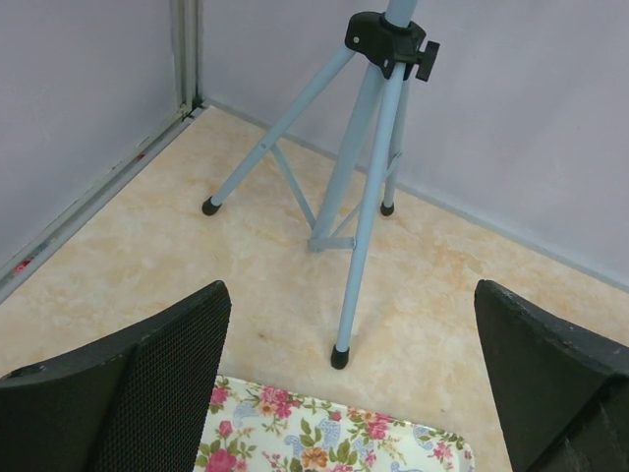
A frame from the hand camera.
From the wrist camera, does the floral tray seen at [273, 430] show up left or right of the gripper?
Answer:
left
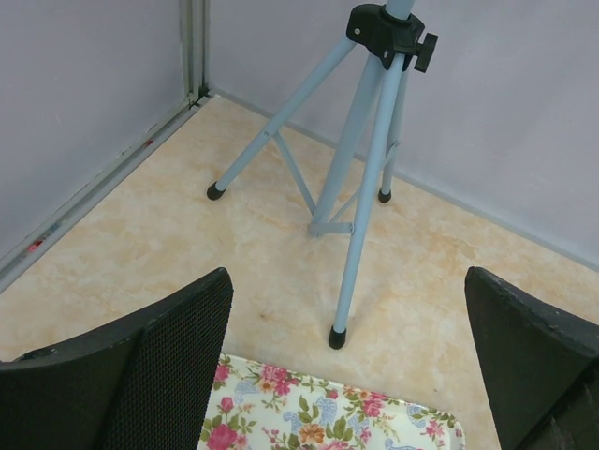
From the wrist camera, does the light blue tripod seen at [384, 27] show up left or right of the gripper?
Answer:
right
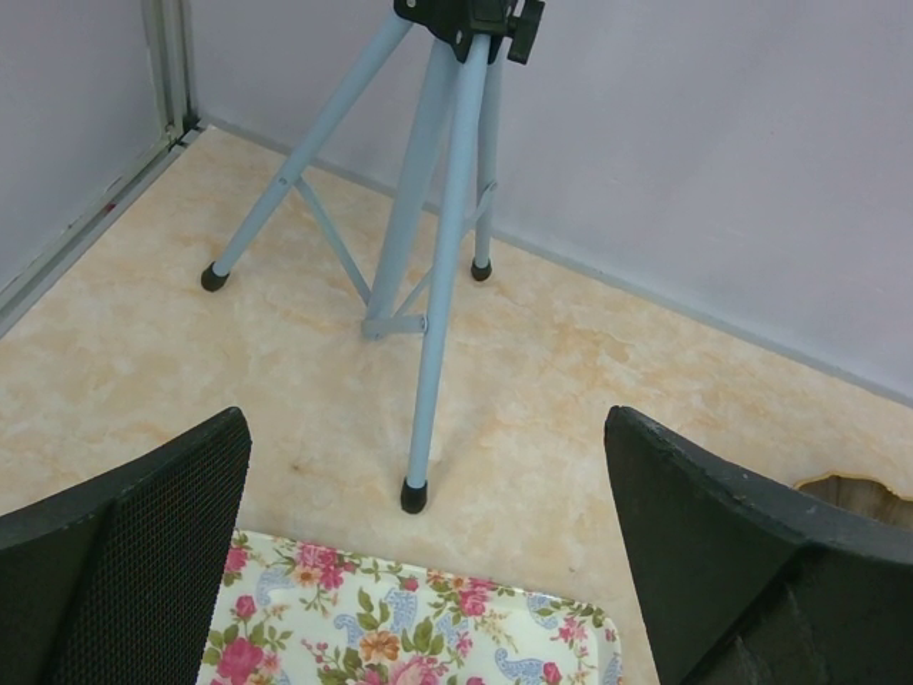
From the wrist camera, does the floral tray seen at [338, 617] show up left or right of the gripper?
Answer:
left
